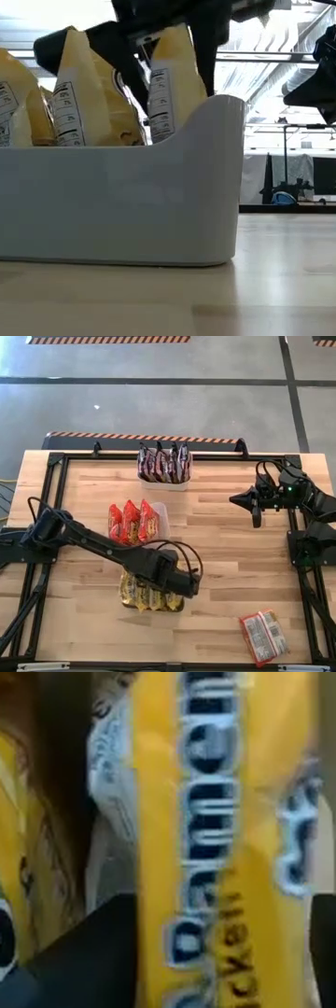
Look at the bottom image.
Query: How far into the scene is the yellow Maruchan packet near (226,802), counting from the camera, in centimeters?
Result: 7.5 cm or so.
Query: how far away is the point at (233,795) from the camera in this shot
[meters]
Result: Depth: 0.075 m.
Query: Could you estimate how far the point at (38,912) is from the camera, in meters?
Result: Roughly 0.109 m from the viewpoint.
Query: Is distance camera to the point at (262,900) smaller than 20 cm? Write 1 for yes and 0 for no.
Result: 1
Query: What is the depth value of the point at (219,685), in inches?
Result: It's roughly 2.9 in from the lens.
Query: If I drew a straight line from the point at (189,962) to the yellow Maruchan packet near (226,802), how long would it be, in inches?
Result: That's roughly 0.9 in.
